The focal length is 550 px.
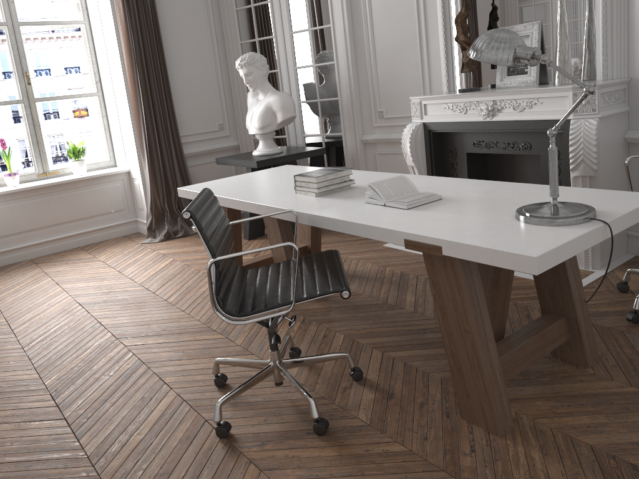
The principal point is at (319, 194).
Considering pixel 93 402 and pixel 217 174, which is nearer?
pixel 93 402

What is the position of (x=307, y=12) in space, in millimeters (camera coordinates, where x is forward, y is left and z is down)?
(5177, 114, -1709)

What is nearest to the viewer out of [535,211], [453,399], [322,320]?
[535,211]

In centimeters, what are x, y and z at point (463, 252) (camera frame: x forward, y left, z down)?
(184, -48, 19)

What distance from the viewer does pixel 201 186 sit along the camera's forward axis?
3.65 meters

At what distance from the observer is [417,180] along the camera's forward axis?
2.99 m

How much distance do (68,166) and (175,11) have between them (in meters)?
2.08

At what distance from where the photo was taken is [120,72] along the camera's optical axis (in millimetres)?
5368

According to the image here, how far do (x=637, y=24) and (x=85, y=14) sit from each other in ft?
16.4

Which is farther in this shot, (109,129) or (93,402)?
(109,129)

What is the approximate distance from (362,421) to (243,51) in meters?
4.42

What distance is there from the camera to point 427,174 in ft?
14.3

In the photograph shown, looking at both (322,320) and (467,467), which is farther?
(322,320)

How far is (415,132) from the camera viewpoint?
428 centimetres

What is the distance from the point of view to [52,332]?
342 centimetres

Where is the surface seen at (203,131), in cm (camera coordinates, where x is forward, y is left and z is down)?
(588, 123, -68)

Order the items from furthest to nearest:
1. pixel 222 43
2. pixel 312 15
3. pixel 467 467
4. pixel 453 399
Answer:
pixel 222 43
pixel 312 15
pixel 453 399
pixel 467 467

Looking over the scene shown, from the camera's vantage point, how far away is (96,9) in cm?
550

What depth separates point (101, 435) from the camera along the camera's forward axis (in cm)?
228

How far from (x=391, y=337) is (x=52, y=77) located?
23.8ft

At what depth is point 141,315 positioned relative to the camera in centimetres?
353

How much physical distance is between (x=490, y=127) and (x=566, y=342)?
5.86ft

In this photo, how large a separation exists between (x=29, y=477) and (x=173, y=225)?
355 cm
